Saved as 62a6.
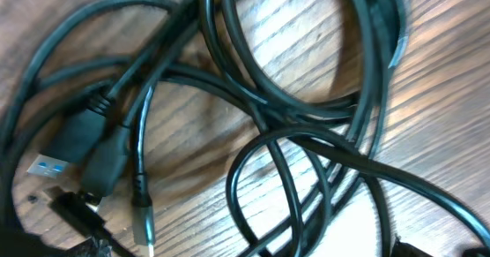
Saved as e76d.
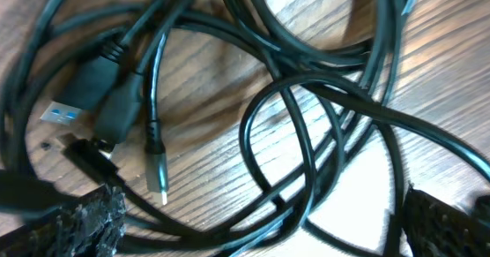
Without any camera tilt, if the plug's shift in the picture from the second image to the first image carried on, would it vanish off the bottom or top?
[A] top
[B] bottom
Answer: [B] bottom
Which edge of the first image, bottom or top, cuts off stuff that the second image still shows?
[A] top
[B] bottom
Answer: [B] bottom
